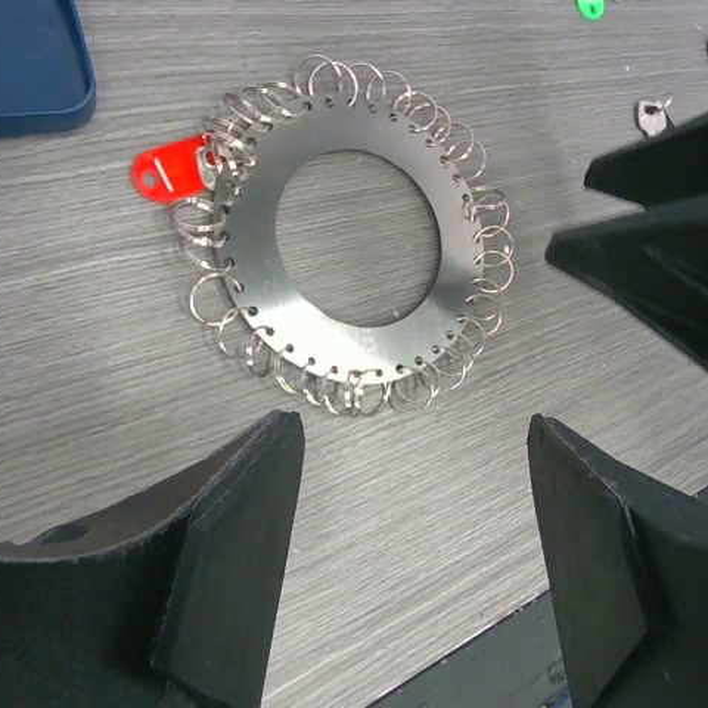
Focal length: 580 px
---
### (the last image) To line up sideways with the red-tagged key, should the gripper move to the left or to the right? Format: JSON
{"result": "left"}

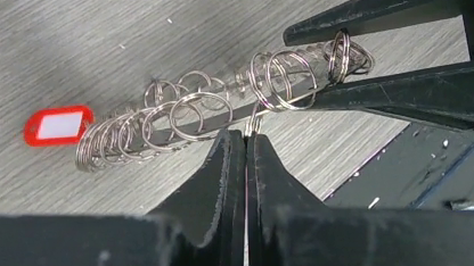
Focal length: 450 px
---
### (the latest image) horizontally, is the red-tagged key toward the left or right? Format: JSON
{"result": "left"}

